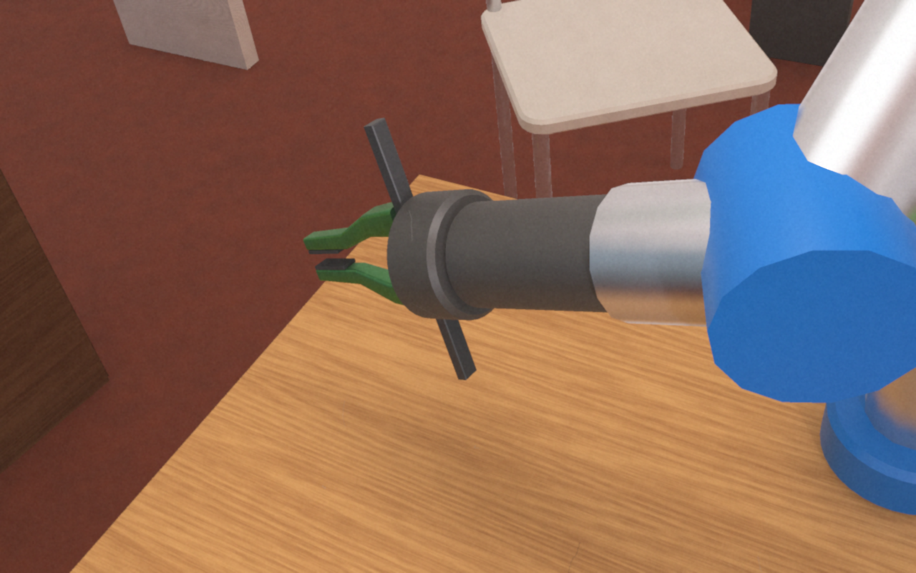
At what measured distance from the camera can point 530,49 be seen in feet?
5.85

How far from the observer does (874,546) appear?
527mm

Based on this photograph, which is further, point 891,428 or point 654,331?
point 654,331

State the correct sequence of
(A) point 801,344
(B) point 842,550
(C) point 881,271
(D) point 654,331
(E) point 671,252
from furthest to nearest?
(D) point 654,331
(B) point 842,550
(E) point 671,252
(A) point 801,344
(C) point 881,271

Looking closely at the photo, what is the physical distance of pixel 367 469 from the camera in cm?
59.9

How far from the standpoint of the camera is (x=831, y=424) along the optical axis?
54.9 cm

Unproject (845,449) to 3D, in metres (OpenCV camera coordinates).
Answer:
(0.209, 0.088, 0.538)

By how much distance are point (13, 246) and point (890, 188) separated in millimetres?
1603

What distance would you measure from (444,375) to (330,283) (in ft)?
0.42

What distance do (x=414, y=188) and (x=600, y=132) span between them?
1634mm

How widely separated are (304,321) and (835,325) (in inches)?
17.64

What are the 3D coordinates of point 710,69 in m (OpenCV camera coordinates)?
(0.425, -0.365, 1.673)

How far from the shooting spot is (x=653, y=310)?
362 mm

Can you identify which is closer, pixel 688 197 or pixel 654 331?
pixel 688 197

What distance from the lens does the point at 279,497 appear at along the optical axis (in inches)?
23.28

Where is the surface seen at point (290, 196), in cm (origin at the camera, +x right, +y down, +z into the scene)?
(-38.9, -20.8, 230.8)

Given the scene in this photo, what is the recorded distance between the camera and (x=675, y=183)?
14.26 inches

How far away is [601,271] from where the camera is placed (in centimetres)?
36.4

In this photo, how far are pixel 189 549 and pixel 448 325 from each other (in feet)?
0.74

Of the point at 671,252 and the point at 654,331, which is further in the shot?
the point at 654,331

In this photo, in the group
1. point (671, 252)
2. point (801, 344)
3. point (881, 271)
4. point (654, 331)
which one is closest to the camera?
point (881, 271)

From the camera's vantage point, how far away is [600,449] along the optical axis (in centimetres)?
59.2

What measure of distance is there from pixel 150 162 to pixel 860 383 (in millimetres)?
2349
